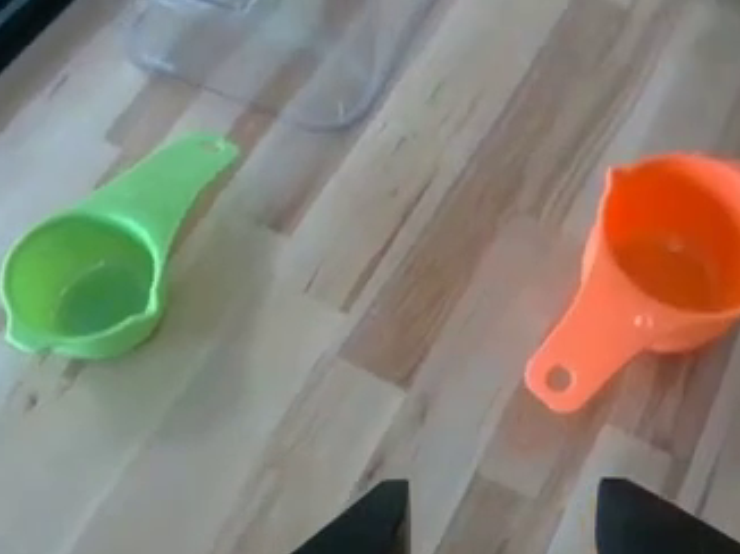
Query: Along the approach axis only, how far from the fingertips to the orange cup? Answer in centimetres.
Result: Approx. 28.7 centimeters.
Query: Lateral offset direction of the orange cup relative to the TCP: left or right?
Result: Right.
